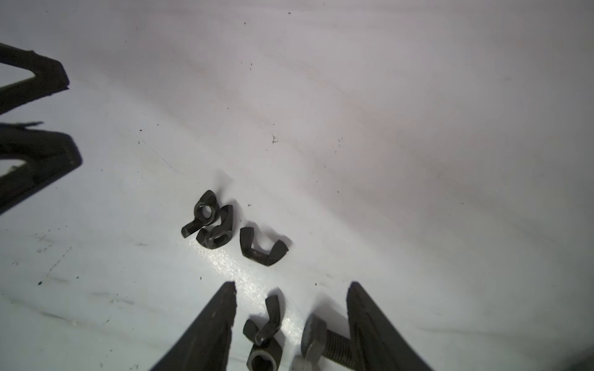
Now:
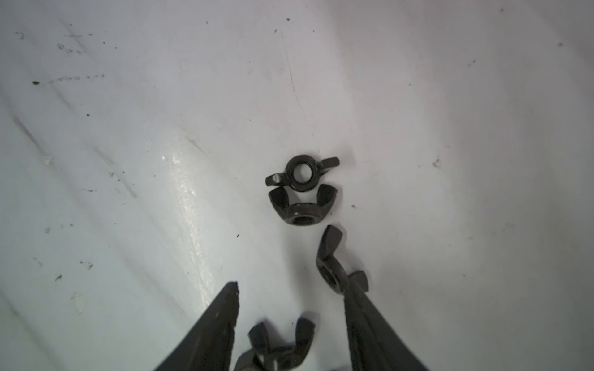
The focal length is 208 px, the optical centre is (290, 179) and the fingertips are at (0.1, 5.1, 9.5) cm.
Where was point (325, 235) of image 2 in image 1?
[239, 237]
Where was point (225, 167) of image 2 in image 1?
[165, 243]
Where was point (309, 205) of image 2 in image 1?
[217, 227]
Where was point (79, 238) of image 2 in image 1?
[120, 355]
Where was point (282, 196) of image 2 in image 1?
[202, 234]
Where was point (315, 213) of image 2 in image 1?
[224, 230]
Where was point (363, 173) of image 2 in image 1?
[240, 181]
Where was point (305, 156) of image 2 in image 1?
[199, 202]
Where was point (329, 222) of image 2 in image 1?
[241, 226]
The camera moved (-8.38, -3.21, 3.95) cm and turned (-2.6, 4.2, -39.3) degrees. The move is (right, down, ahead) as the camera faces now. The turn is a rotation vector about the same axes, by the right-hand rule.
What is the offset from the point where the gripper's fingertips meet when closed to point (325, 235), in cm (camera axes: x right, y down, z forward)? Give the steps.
Same point in image 1: (239, 237)
Lens distortion: small
Corrected for the turn = (239, 237) rotated by (2.6, -4.2, 39.3) degrees = (201, 178)
Parallax in x = 201 - 325 = -124 px
Pixels from centre = 201 - 290 = -89 px
Depth = (focal length * move right - pixels from centre * move ahead) / parallax = (208 * (-8.38) - (-89) * 3.95) / (-124) = (-1743.04 - (-351.55)) / (-124) = -1391.49 / (-124) = 11.2 cm
Right of the camera: about 1.9 cm
Down from the camera: about 2.8 cm
Offset = (right, down, depth) - fingertips = (1.9, 2.8, 11.2) - (0.1, 5.1, 9.5) = (1.8, -2.3, 1.7) cm
Between the fingers? no
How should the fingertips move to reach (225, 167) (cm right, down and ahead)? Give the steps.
Same point in image 1: (165, 243)
Lens distortion: small
Corrected for the turn = (165, 243) rotated by (2.6, -4.2, 39.3) degrees = (135, 134)
Parallax in x = 135 - 225 = -90 px
Pixels from centre = 135 - 290 = -155 px
Depth = (focal length * move right - pixels from centre * move ahead) / parallax = (208 * (-8.38) - (-155) * 3.95) / (-90) = (-1743.04 - (-612.25)) / (-90) = -1130.79 / (-90) = 12.6 cm
Right of the camera = (x - centre x) * depth / focal length = (225 - 290) * 12.6 / 208 = -3.9 cm
Down from the camera = (y - centre y) * depth / focal length = (167 - 179) * 12.6 / 208 = -0.7 cm
Offset = (right, down, depth) - fingertips = (-3.9, -0.7, 12.6) - (0.1, 5.1, 9.5) = (-4.0, -5.8, 3.1) cm
Between the fingers? no
